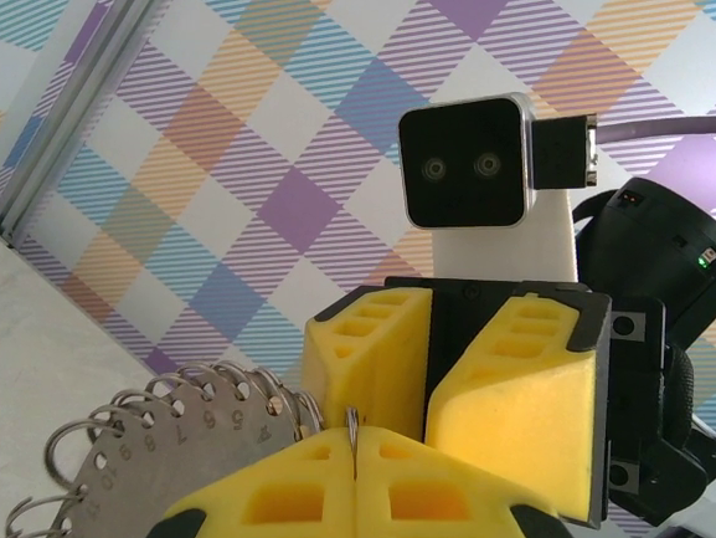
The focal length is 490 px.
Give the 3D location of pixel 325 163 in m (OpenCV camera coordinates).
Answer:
(-0.044, -0.142, 0.658)

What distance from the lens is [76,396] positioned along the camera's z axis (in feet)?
1.82

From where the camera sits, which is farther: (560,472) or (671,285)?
(671,285)

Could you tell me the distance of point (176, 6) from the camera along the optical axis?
0.65 meters

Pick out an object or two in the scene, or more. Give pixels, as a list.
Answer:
- keyring (354,437)

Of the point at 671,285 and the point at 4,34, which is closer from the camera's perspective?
the point at 671,285

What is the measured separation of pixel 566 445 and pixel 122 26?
73.7 cm

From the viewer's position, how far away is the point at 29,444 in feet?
1.55

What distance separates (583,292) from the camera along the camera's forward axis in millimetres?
136

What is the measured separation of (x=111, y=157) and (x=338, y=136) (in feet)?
1.11

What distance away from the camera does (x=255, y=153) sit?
0.67m

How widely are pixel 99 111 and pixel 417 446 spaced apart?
762 millimetres

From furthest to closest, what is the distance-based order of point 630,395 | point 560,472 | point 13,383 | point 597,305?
point 13,383 → point 630,395 → point 597,305 → point 560,472

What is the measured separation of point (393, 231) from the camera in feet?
2.17

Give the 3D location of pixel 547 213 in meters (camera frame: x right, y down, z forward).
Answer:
(0.062, -0.018, 0.160)

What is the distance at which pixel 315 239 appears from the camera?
2.226 feet

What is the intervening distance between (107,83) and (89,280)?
292 mm

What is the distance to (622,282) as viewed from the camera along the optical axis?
0.681 ft
